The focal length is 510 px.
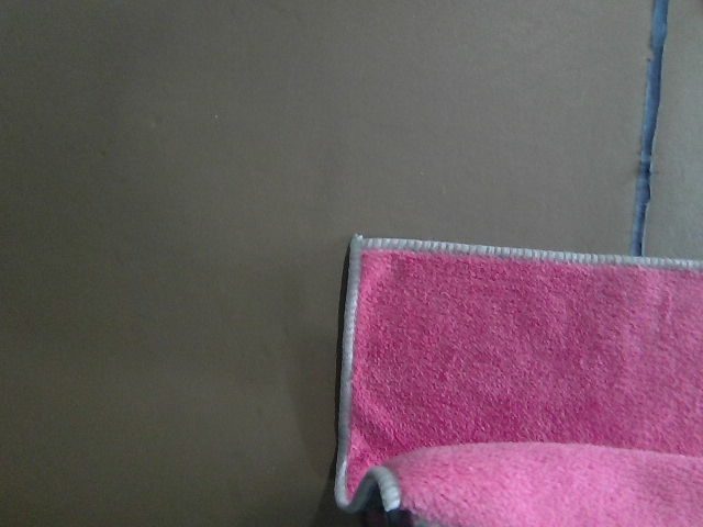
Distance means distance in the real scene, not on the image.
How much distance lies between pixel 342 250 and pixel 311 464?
0.106 metres

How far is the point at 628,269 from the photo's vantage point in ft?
0.891

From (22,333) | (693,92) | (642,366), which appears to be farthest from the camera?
(693,92)

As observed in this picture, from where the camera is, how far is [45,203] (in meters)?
0.248

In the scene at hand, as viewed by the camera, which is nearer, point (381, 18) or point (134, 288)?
point (134, 288)

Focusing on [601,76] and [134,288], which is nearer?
[134,288]

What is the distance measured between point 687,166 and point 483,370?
0.542 ft

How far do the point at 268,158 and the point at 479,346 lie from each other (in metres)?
0.143

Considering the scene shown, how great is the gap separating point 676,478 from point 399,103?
22.0 centimetres

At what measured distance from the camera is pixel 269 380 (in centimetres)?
25.0

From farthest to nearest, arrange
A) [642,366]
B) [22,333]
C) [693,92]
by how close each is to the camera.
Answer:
[693,92] → [642,366] → [22,333]

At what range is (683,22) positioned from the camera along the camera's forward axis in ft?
0.967

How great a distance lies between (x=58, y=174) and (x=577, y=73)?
278 mm

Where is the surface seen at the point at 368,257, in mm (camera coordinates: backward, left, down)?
(-256, -8, -5)

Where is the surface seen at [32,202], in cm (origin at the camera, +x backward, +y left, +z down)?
(-24.7, 15.5, -3.1)

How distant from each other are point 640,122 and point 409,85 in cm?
13.3

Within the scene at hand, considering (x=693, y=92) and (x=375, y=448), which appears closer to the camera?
(x=375, y=448)

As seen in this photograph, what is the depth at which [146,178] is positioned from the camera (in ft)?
0.830

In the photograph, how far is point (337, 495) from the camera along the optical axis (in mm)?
247

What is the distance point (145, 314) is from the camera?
0.811 feet

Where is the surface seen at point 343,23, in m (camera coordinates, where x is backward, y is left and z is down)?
(-0.272, 0.005, -0.129)

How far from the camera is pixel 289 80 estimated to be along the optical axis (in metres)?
0.265

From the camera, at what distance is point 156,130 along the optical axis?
0.256 metres
